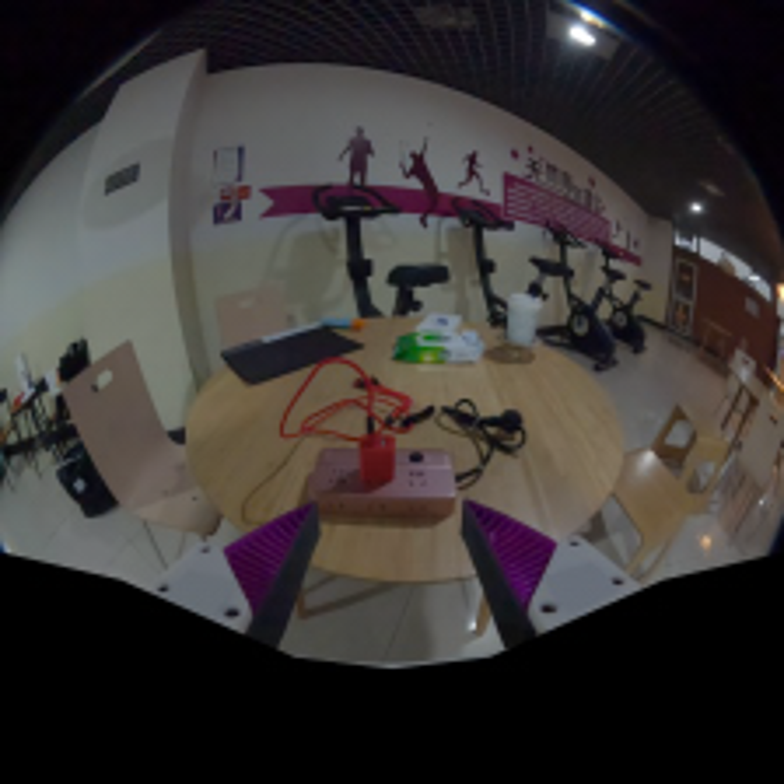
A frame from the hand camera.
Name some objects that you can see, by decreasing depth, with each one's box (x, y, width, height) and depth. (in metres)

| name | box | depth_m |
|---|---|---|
| black exercise bike | [592, 242, 59, 112] | 3.390 |
| black exercise bike | [528, 220, 88, 151] | 2.903 |
| black exercise bike | [452, 196, 62, 133] | 2.026 |
| black exercise bike | [312, 186, 136, 132] | 1.579 |
| wooden chair | [217, 284, 70, 66] | 1.469 |
| white plastic cup | [508, 294, 34, 52] | 0.677 |
| red cable | [280, 357, 133, 84] | 0.550 |
| black power cord | [438, 399, 87, 91] | 0.456 |
| pink power strip | [308, 448, 150, 70] | 0.326 |
| red charger plug | [360, 434, 36, 52] | 0.309 |

